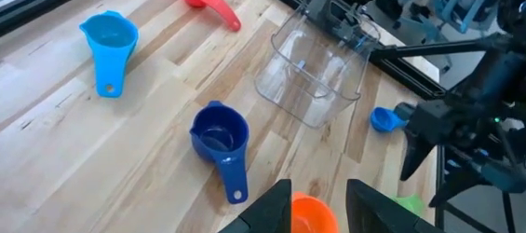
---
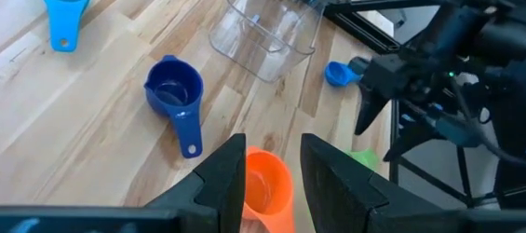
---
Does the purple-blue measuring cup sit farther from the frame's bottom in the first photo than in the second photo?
no

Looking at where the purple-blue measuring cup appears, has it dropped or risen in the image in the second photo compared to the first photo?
risen

